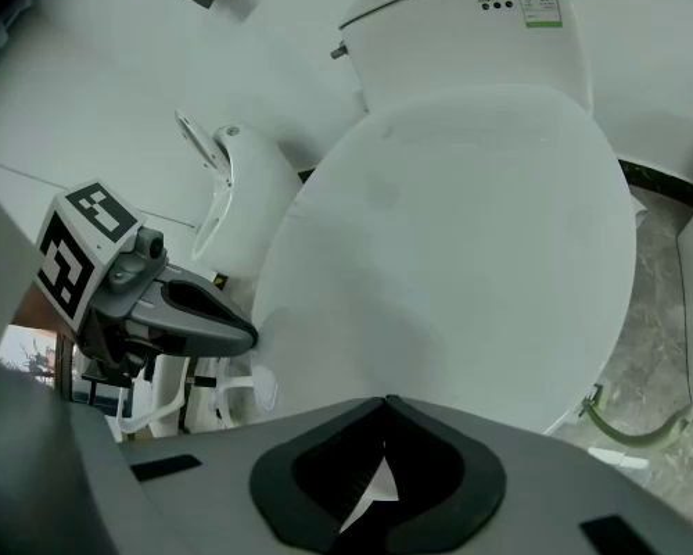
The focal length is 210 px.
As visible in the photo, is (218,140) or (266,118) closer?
(218,140)

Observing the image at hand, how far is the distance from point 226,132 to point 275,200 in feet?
1.16

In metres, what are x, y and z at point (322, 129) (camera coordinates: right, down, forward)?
(-0.134, -0.690, 0.901)

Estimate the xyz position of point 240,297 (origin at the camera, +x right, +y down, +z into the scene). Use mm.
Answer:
(-686, 120, 1321)

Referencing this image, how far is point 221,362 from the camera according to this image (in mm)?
934

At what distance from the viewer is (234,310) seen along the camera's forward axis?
0.625ft

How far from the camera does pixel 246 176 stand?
80.0 cm

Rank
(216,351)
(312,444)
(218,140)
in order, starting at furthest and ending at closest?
(218,140) → (216,351) → (312,444)

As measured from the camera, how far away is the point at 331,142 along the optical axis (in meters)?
0.96

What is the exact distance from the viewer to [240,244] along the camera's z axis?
0.90 meters

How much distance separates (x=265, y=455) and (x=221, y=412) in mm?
1167

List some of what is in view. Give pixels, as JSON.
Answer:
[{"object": "toilet", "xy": [455, 243]}, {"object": "tank", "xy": [469, 21]}, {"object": "lid", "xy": [469, 214]}]

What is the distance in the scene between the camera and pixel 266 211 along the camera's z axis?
2.974 ft

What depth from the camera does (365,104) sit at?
2.256 ft

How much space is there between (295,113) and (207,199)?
928mm

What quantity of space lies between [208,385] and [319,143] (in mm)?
1288

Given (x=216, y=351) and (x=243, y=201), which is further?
(x=243, y=201)

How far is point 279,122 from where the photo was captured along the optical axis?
949mm
